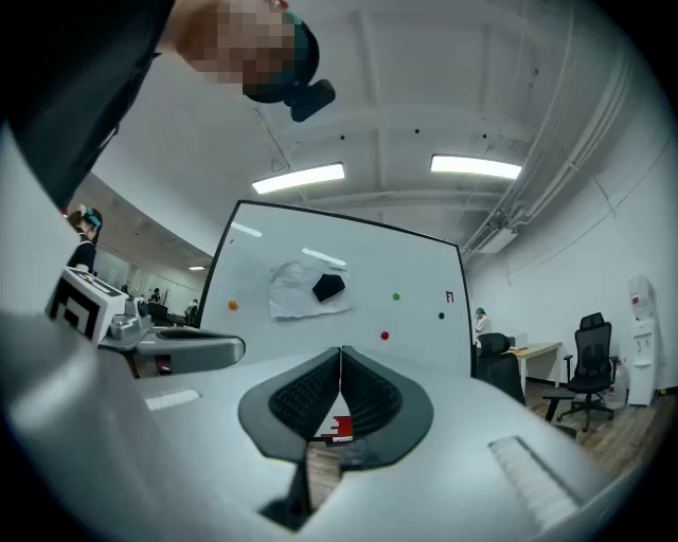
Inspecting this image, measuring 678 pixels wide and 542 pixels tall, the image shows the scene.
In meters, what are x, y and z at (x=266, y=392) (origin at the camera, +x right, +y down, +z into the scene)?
(-0.031, 0.050, 0.052)

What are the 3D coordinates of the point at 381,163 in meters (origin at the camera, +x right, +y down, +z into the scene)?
(0.634, -1.659, 2.199)

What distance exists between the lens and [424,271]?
720 millimetres

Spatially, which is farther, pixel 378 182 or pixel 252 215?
pixel 378 182

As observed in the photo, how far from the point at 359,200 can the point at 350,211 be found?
32.1 cm

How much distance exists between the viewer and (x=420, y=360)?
1.831 ft

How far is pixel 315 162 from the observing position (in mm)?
2318

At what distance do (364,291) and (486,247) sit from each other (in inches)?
158.95

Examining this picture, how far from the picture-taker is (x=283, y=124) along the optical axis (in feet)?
5.698

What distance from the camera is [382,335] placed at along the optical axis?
568 millimetres

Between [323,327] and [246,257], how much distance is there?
15.34 inches

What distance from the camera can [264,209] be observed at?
2.127ft

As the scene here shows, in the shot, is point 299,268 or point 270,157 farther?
point 270,157

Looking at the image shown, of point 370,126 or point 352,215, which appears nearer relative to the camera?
point 370,126

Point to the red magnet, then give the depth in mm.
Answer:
(385, 335), 570 mm

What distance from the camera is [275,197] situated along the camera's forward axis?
2.714 metres

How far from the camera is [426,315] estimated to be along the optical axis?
0.639 meters

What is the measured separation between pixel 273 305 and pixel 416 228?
3.633m
